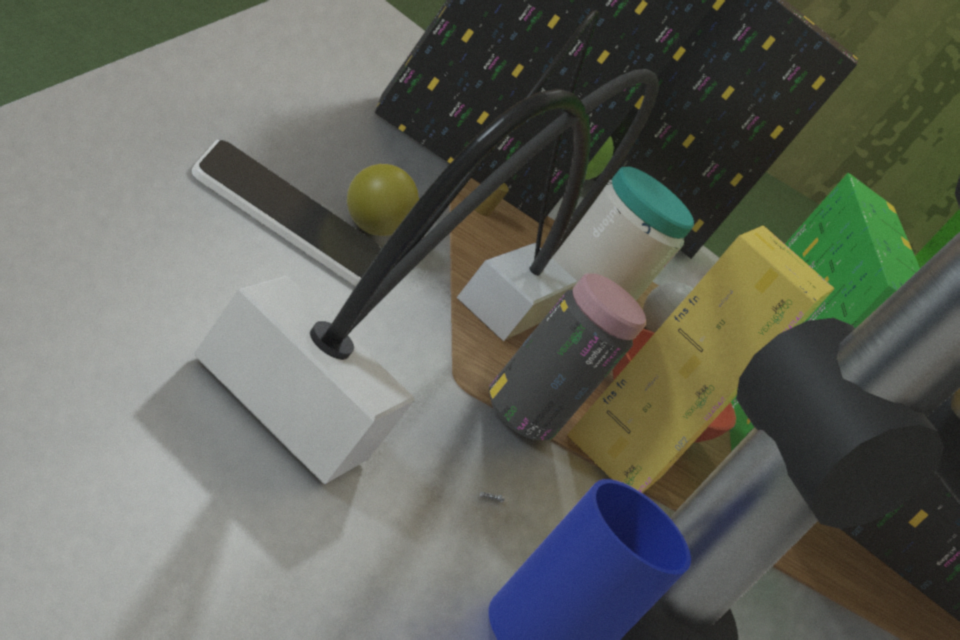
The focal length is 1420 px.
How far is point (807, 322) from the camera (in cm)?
84.5
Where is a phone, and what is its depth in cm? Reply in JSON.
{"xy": [286, 210], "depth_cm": 105.0}
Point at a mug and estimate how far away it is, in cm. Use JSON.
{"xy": [593, 570], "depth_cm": 77.6}
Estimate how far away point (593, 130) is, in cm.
132.7
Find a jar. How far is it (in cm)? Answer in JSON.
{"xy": [627, 233], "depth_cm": 117.8}
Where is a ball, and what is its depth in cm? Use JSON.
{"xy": [381, 198], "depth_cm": 109.0}
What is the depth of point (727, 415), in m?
1.179
